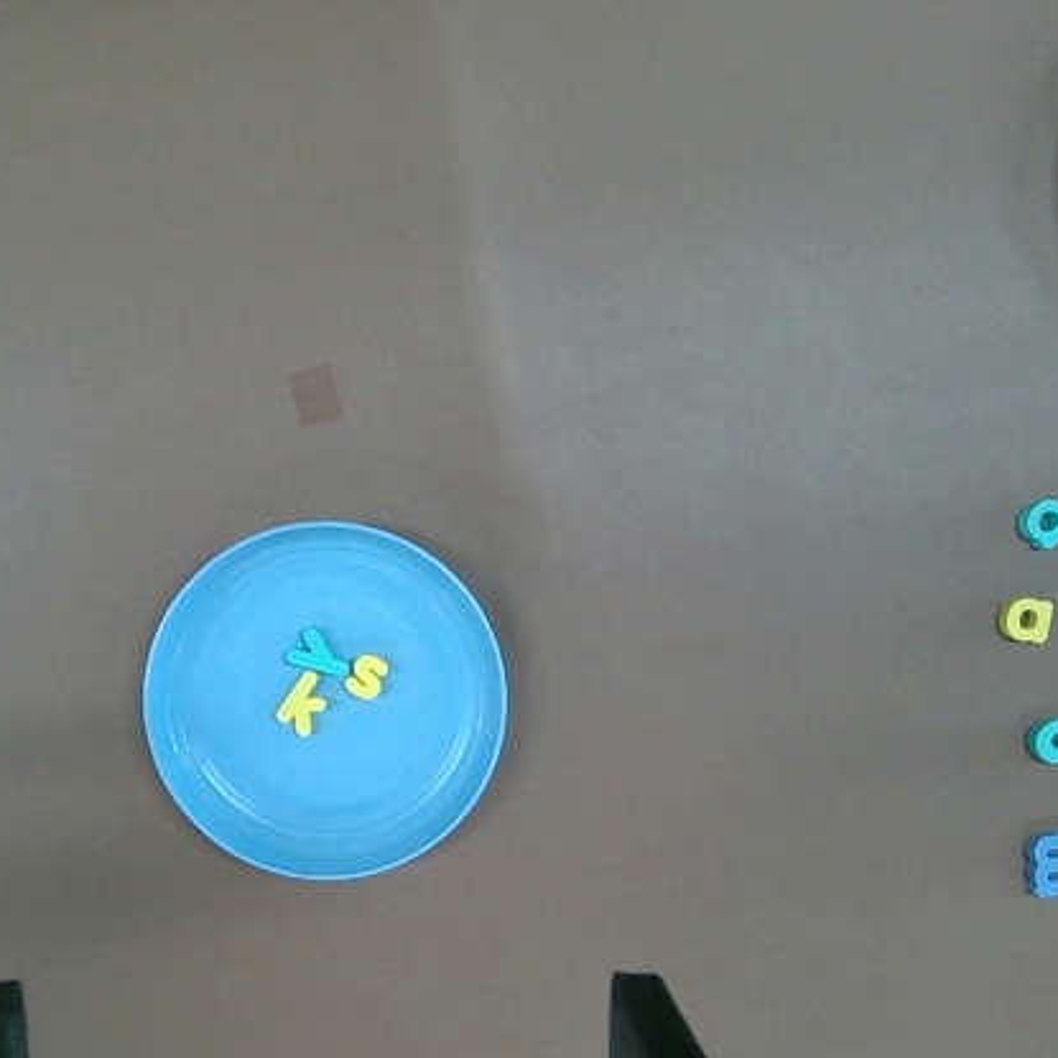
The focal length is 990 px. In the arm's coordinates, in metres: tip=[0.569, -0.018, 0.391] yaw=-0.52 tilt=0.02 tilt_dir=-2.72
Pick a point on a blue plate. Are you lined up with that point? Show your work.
Blue plate: pixel (345, 789)
Where the gripper would land: (377, 660)
Gap right in the image ≈ -0.020 m
Gap up in the image ≈ -0.074 m
Image right, in the arm's axes = (cos(yaw), sin(yaw)) = (cos(-0.52), sin(-0.52)) = (0.868, -0.497)
Image up, in the arm's axes = (-sin(yaw), cos(yaw)) = (0.497, 0.868)
Move = gap right × image right + gap up × image up = -0.020 × (0.868, -0.497) + (-0.074) × (0.497, 0.868) = (-0.054, -0.054) m
New position = tip + move = (0.569, -0.018) + (-0.054, -0.054) = (0.515, -0.072) m
Length of the move = √((-0.054)² + (-0.054)²) = 0.076 m
Lined up (within 0.02 m)? 0.076 ≥ 0.02, so no
